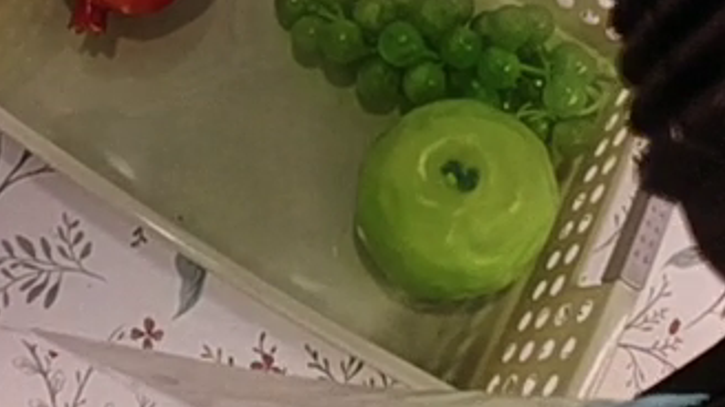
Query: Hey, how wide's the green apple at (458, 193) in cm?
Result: 7.2
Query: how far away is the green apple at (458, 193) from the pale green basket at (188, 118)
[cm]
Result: 12.7
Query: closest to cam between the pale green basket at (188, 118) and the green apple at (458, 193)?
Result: green apple
